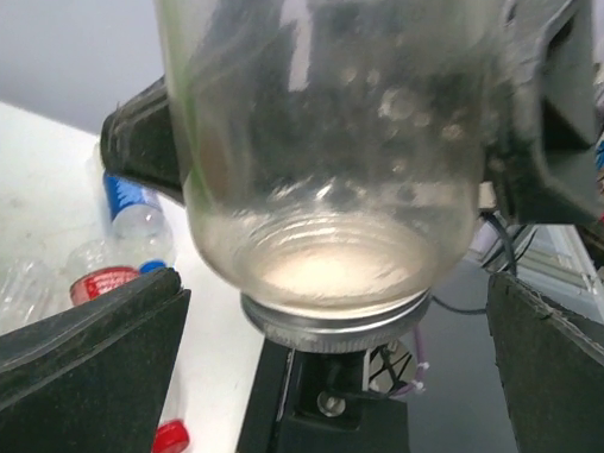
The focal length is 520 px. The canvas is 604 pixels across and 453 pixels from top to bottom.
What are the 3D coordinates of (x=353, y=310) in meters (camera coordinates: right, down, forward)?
(0.011, 0.018, 0.107)

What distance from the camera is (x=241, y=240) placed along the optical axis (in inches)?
4.04

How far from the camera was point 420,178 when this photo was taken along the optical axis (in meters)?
0.090

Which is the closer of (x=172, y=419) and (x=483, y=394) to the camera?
(x=172, y=419)

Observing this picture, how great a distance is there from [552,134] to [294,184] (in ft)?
0.270

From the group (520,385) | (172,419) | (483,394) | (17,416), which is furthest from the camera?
(483,394)

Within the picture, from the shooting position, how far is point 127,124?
0.117 m

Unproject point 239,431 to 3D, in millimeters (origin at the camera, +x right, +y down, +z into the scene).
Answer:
(-58, 193, 494)

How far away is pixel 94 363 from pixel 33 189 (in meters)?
0.617

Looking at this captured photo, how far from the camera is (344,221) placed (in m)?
0.095

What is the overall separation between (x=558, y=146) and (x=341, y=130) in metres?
0.079

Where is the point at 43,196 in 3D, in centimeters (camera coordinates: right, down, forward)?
(-30.7, -3.6, 64.4)

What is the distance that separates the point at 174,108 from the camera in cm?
10.5

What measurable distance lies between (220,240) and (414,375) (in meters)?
0.551

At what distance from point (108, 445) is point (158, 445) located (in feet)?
1.160

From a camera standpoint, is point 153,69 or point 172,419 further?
point 153,69

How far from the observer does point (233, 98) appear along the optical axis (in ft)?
0.296

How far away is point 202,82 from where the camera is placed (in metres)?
0.092

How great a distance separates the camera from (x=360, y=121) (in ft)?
0.281

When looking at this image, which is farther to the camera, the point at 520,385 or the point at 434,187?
the point at 520,385

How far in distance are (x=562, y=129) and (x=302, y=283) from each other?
0.083m

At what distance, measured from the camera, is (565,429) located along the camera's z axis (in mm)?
88

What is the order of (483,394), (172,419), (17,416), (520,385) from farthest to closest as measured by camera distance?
1. (483,394)
2. (172,419)
3. (520,385)
4. (17,416)
